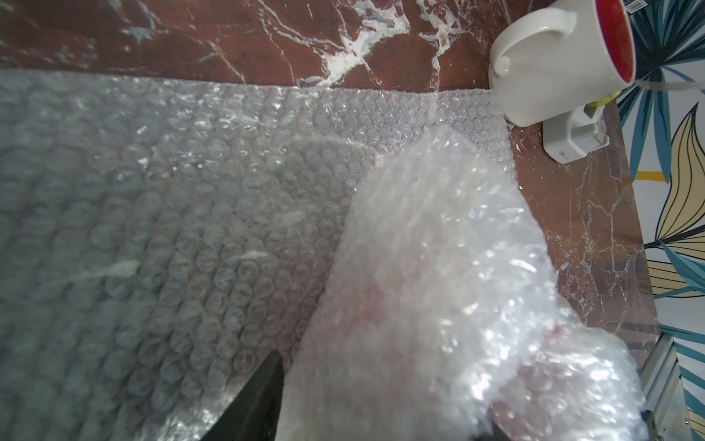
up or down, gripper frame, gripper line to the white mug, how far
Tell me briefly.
A correction of 10.2 centimetres up.

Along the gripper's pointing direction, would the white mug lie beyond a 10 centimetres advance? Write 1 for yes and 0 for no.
1

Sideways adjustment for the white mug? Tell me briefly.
16.3 centimetres right, approximately.

